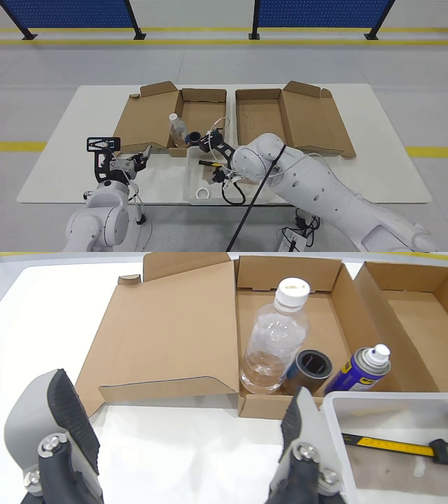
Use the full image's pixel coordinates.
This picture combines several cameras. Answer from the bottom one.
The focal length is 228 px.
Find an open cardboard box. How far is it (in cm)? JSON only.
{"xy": [169, 335], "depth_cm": 39.1}
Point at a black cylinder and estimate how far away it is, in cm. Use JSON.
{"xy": [313, 366], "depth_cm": 32.5}
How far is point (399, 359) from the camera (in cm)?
35.5
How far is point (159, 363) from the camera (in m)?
0.36
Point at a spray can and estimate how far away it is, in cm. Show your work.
Position in the image: (360, 370)
Endpoints: (347, 362), (373, 386)
Size in pixels = sqrt((373 - 347)^2 + (386 - 362)^2) = 35 px
Physical size: about 4.6 cm
Depth = focal length * physical size / size in pixels = 228 * 4.6 / 35 = 30.0 cm
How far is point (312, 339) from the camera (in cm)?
42.0
